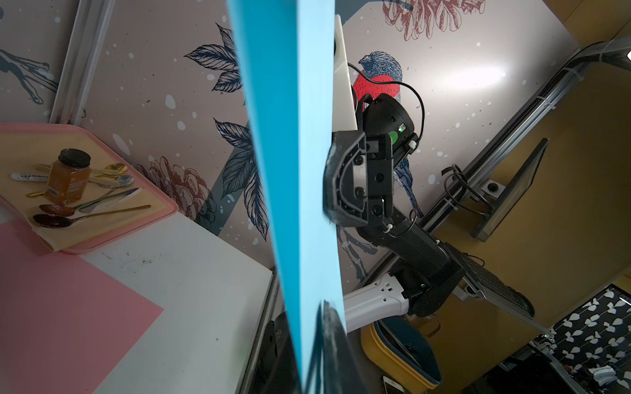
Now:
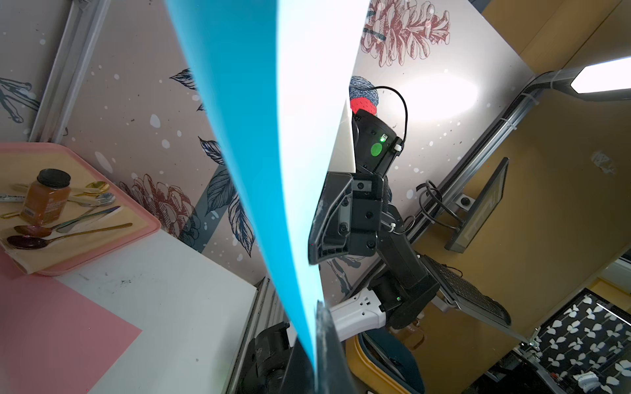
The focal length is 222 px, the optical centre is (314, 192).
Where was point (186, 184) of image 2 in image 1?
[202, 167]
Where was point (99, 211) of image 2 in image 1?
[119, 192]
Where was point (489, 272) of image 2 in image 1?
[512, 262]
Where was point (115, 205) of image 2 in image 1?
[133, 187]
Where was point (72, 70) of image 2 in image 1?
[87, 49]
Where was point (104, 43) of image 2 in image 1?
[118, 20]
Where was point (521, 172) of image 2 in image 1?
[554, 157]
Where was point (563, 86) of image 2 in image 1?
[615, 58]
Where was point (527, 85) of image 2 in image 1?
[571, 59]
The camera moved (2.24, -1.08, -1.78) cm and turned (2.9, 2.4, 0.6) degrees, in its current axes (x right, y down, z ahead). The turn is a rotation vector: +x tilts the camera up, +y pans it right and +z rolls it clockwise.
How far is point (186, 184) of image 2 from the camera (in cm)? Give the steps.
Same point in image 1: (202, 167)
Lens distortion: small
Without the rotation = (202, 167) rotated by (-2.9, -2.4, -0.6) degrees = (190, 179)
Disparity in y = 179 - 184 = -5 px, too small to triangulate
Depth by eye: about 67.2 cm
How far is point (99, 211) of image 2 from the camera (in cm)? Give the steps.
Same point in image 1: (119, 192)
Lens distortion: small
Without the rotation = (119, 192) rotated by (-2.9, -2.4, -0.6) degrees = (102, 206)
Disparity in y = 206 - 211 = -5 px, too small to triangulate
Depth by eye: about 55.6 cm
